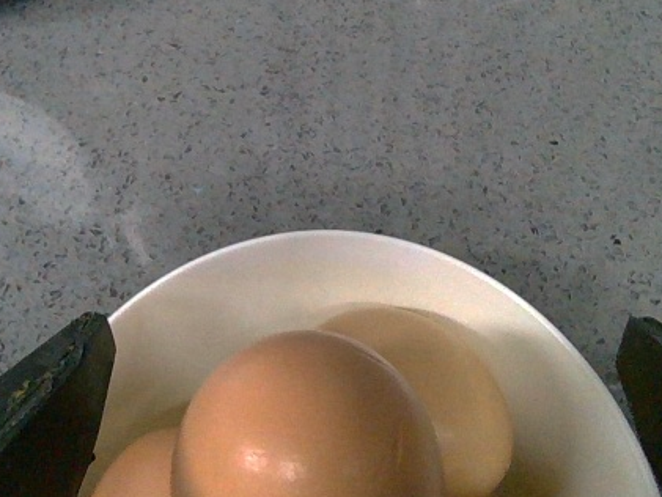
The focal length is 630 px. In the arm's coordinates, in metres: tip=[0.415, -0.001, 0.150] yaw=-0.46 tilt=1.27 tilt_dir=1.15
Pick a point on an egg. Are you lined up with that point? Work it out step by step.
Egg: pixel (307, 461)
Spot straight below the gripper: (363, 482)
Error right in the picture ≈ -0.006 m
Error up in the picture ≈ -0.024 m, ignoring height (the point only appears above the landing spot because of the viewpoint)
Picture right, in the arm's axes = (cos(yaw), sin(yaw)) = (cos(-0.46), sin(-0.46)) = (0.896, -0.444)
Picture up, in the arm's axes = (-sin(yaw), cos(yaw)) = (0.444, 0.896)
Move = error right * picture right + error up * picture up = -0.006 * (0.896, -0.444) + (-0.024) * (0.444, 0.896) = (-0.016, -0.019) m
New position = tip + move = (0.415, -0.001) + (-0.016, -0.019) = (0.399, -0.020) m
Distance to move = sqrt((-0.016)^2 + (-0.019)^2) = 0.025 m
Lined up (within 0.02 m)? 0.025 >= 0.02, so no
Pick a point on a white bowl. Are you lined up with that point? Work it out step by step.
White bowl: pixel (579, 493)
Spot straight below the gripper: (363, 482)
Error right in the picture ≈ 0.041 m
Error up in the picture ≈ -0.014 m
Picture right, in the arm's axes = (cos(yaw), sin(yaw)) = (cos(-0.46), sin(-0.46)) = (0.896, -0.444)
Picture up, in the arm's axes = (-sin(yaw), cos(yaw)) = (0.444, 0.896)
Move = error right * picture right + error up * picture up = 0.041 * (0.896, -0.444) + (-0.014) * (0.444, 0.896) = (0.031, -0.031) m
New position = tip + move = (0.415, -0.001) + (0.031, -0.031) = (0.446, -0.032) m
Distance to move = sqrt(0.031^2 + (-0.031)^2) = 0.044 m
Lined up (within 0.02 m)? 0.044 >= 0.02, so no
